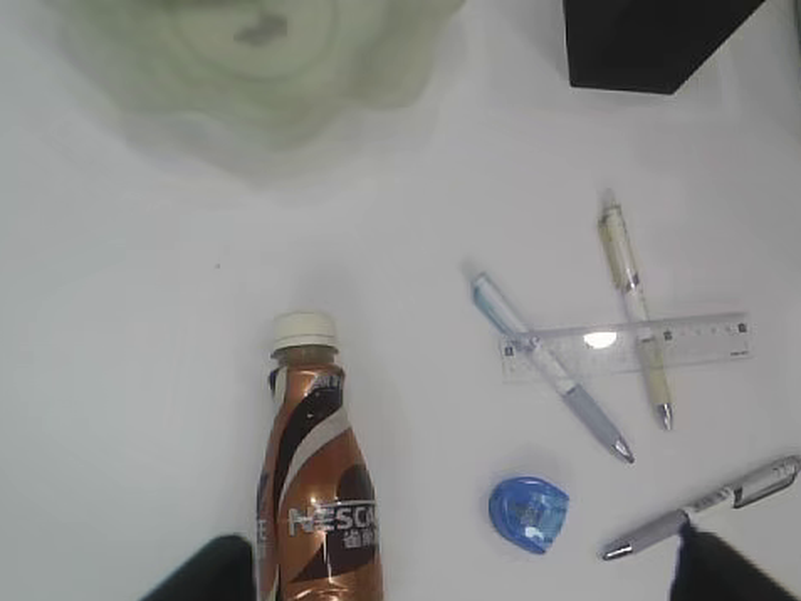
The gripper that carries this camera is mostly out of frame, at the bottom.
1. Q: lateral offset of the Nescafe coffee bottle @ <321, 502> from the end effector's fingertips. Give it in metres.
0.06 metres to the left
